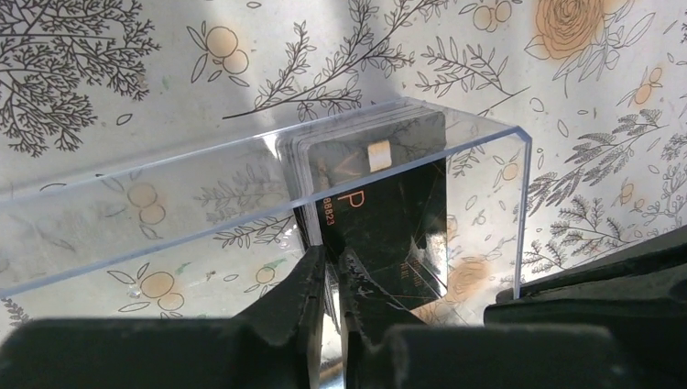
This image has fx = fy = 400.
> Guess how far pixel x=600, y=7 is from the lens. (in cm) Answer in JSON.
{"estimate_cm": 18.4}
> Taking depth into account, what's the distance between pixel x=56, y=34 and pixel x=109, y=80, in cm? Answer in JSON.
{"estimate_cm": 1.7}
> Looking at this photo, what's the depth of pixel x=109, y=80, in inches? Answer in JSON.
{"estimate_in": 4.8}
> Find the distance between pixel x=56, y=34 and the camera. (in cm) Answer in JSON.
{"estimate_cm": 11.3}
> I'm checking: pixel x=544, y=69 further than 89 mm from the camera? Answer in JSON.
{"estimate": true}
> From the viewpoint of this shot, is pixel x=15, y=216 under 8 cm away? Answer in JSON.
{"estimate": false}
